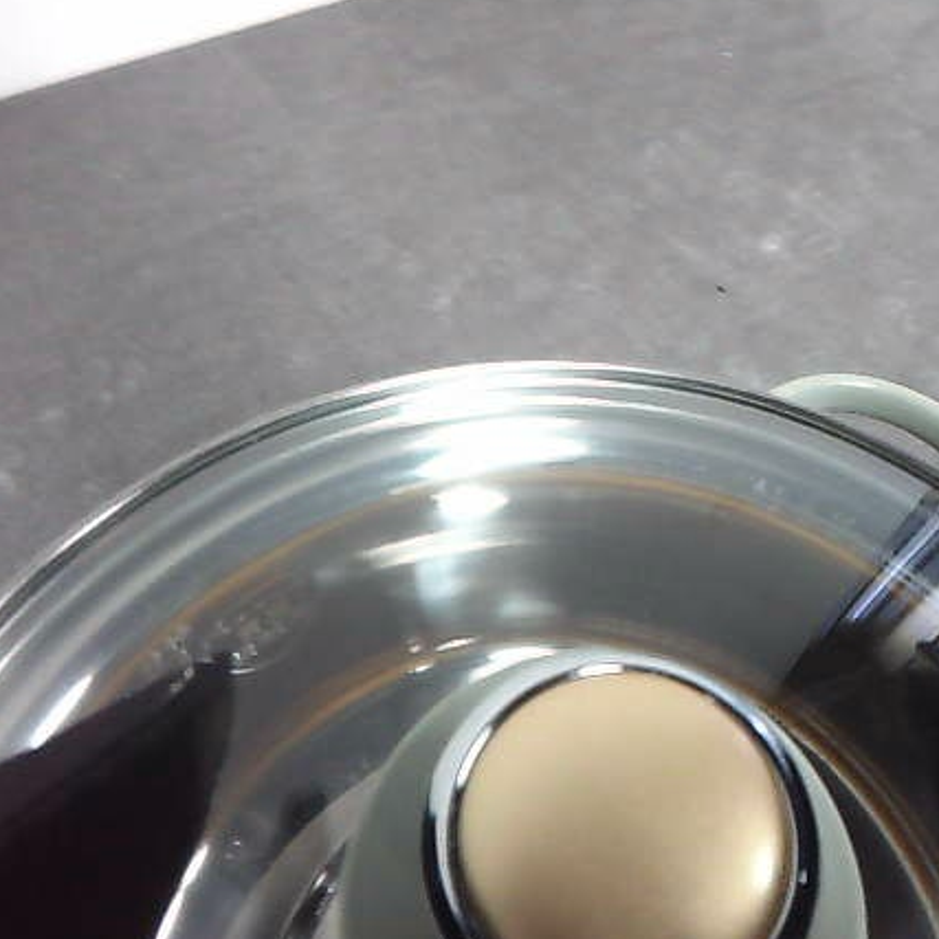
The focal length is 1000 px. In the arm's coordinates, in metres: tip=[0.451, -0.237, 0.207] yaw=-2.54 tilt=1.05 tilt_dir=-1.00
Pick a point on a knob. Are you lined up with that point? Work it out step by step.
Knob: at (623, 830)
Going straight down, the gripper lands at: (571, 680)
Gap right in the image ≈ 0.006 m
Gap up in the image ≈ -0.020 m
Image right, in the arm's axes = (cos(yaw), sin(yaw)) = (cos(-2.54), sin(-2.54)) = (-0.824, -0.566)
Image up, in the arm's axes = (-sin(yaw), cos(yaw)) = (0.566, -0.824)
Move = gap right × image right + gap up × image up = 0.006 × (-0.824, -0.566) + (-0.020) × (0.566, -0.824) = (-0.016, 0.013) m
New position = tip + move = (0.451, -0.237) + (-0.016, 0.013) = (0.435, -0.224) m
Distance to move = √((-0.016)² + 0.013²) = 0.021 m
Lined up (within 0.02 m)? 0.021 ≥ 0.02, so no
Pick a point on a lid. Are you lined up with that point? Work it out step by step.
Lid: at (515, 500)
Going straight down, the gripper lands at: (571, 680)
Gap right in the image ≈ -0.010 m
Gap up in the image ≈ 0.071 m
Image right, in the arm's axes = (cos(yaw), sin(yaw)) = (cos(-2.54), sin(-2.54)) = (-0.824, -0.566)
Image up, in the arm's axes = (-sin(yaw), cos(yaw)) = (0.566, -0.824)
Move = gap right × image right + gap up × image up = -0.010 × (-0.824, -0.566) + 0.071 × (0.566, -0.824) = (0.048, -0.053) m
New position = tip + move = (0.451, -0.237) + (0.048, -0.053) = (0.499, -0.290) m
Distance to move = √(0.048² + (-0.053)²) = 0.072 m
Lined up (within 0.02 m)? 0.072 ≥ 0.02, so no
